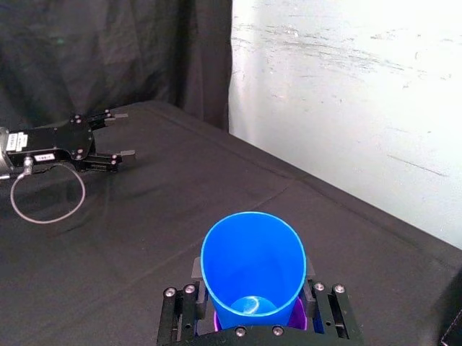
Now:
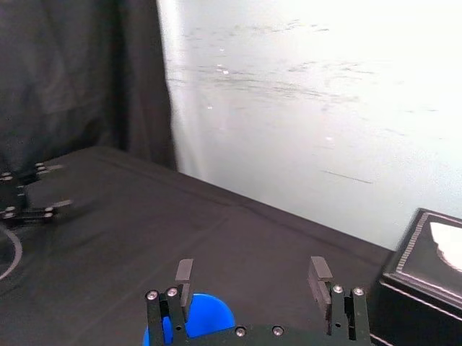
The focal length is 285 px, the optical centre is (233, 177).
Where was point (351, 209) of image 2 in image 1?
[413, 200]
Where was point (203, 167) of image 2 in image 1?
[255, 135]
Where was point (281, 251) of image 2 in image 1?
[341, 234]
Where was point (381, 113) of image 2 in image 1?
out of view
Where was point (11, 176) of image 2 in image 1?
[80, 120]
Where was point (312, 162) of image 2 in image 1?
[378, 144]
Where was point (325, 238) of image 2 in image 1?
[392, 229]
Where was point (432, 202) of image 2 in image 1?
out of view
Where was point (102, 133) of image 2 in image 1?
[161, 88]
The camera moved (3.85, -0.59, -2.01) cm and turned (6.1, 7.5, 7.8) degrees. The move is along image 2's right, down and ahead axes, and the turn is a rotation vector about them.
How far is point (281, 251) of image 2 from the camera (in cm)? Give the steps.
Same point in image 1: (341, 234)
Lens distortion: small
Corrected for the turn = (341, 234) rotated by (-6.1, -7.5, -7.8) degrees = (311, 251)
Parallax in x = 311 - 281 = 30 px
Pixels from centre = 311 - 233 = 78 px
Depth = (focal length × move right - pixels from centre × move ahead) / parallax = (285 × 3.85 - 78 × (-2.01)) / 30 = (1097.25 - (-156.78)) / 30 = 1254.03 / 30 = 41.8 cm
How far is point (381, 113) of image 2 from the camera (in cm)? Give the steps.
Same point in image 1: out of view, so can't triangulate
Estimated depth ≈ 57.0 cm
